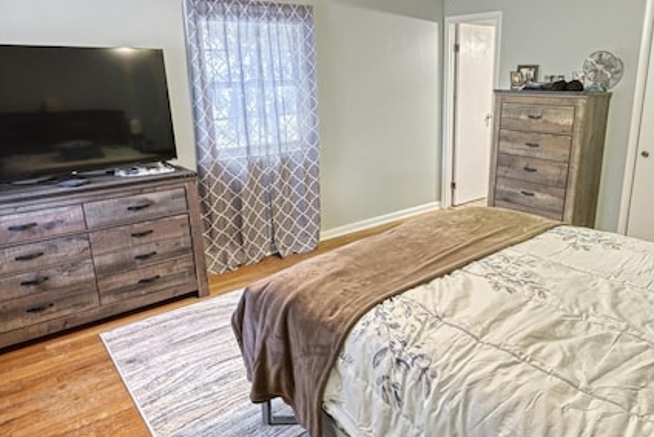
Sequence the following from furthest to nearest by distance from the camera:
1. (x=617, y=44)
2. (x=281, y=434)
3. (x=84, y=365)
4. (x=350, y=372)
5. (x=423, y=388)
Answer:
(x=617, y=44) → (x=84, y=365) → (x=281, y=434) → (x=350, y=372) → (x=423, y=388)

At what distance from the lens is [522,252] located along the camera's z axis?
1941mm

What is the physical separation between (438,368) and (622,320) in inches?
26.0

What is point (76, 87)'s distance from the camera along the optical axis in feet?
9.16

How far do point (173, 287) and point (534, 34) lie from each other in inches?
140

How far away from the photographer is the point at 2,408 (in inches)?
91.6

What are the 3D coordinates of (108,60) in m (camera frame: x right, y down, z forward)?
(-1.31, -0.97, 2.86)

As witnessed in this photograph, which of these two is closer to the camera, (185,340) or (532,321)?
(532,321)

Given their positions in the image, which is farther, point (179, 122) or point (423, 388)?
point (179, 122)

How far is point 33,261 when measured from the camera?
2.70 meters

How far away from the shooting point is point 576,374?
1.14 m

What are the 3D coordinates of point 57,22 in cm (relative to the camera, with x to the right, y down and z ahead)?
(-161, -119, 286)

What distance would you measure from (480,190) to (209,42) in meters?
3.60

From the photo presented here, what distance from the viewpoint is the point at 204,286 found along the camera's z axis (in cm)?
327

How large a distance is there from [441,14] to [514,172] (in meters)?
1.98

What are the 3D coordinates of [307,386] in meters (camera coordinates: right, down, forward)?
(-0.06, 0.59, 1.62)

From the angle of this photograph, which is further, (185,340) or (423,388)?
(185,340)

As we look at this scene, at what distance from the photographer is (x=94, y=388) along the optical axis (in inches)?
95.3

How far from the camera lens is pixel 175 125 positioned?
11.0 ft

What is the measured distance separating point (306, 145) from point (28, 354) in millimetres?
2301

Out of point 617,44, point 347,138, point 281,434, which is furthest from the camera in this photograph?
point 347,138

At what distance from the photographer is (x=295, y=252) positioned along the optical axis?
4.00 metres

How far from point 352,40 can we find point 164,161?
6.42ft
